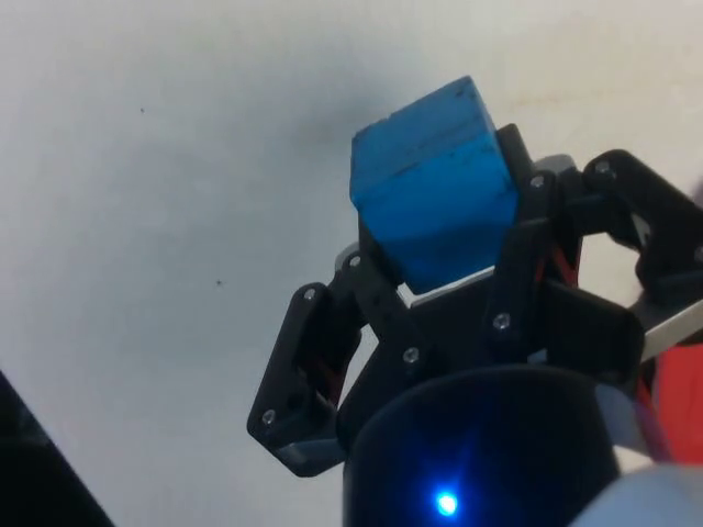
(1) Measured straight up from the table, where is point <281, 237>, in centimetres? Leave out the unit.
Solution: 0.0
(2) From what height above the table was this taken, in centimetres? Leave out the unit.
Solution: 32.1
